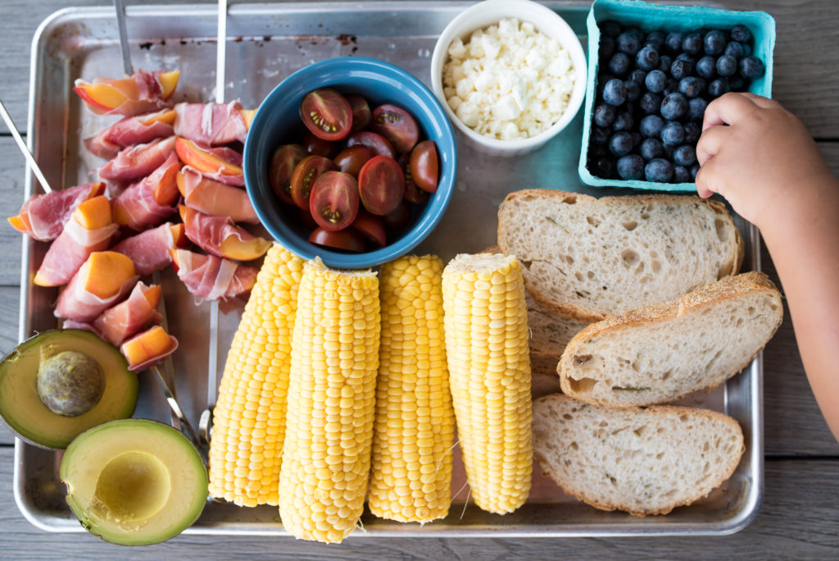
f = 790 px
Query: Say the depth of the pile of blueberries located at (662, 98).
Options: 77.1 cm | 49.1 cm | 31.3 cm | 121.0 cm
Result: 49.1 cm
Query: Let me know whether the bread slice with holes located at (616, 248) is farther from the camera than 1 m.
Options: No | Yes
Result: No
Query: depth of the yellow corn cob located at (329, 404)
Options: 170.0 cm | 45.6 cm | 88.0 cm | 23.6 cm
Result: 45.6 cm
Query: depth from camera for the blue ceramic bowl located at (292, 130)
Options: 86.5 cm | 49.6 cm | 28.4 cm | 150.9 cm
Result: 49.6 cm
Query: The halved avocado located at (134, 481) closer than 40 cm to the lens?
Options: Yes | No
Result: No
